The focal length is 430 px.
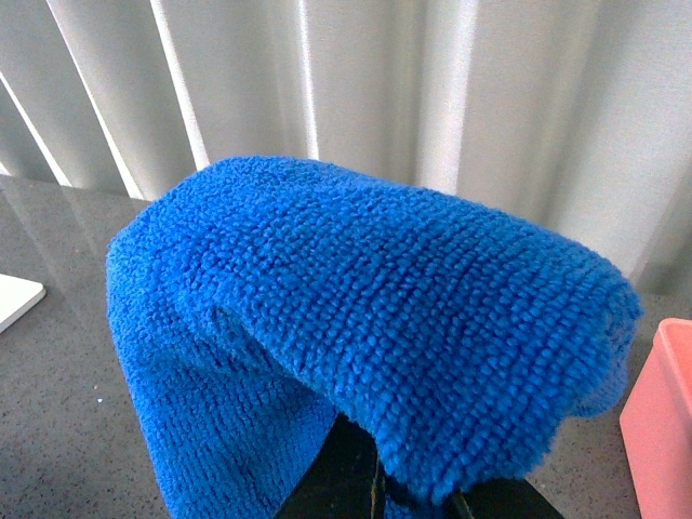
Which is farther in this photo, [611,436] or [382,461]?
[611,436]

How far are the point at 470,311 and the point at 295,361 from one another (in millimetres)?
29

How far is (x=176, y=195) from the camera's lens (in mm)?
96

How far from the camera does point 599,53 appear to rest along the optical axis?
1.258ft

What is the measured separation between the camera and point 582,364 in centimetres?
6.2

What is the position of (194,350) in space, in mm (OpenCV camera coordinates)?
(-30, 17, 84)

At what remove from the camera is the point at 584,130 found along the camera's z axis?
42.3 cm

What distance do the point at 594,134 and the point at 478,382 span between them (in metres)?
0.44

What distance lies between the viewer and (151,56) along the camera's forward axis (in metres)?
0.52

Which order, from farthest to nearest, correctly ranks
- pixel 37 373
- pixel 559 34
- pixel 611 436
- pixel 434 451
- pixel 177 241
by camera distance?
pixel 37 373, pixel 559 34, pixel 611 436, pixel 177 241, pixel 434 451

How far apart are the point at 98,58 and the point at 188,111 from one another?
12.4cm

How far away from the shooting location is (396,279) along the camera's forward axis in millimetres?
69

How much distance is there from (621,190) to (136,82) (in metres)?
0.57

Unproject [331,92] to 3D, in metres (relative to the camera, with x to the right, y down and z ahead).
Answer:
(-0.016, -0.183, 0.456)

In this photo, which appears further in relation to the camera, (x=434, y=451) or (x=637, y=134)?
(x=637, y=134)

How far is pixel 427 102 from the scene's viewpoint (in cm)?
44.8

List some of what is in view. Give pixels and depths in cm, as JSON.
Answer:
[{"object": "towel", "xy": [358, 324], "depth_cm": 6.7}]

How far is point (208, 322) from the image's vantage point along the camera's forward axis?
7.7 centimetres
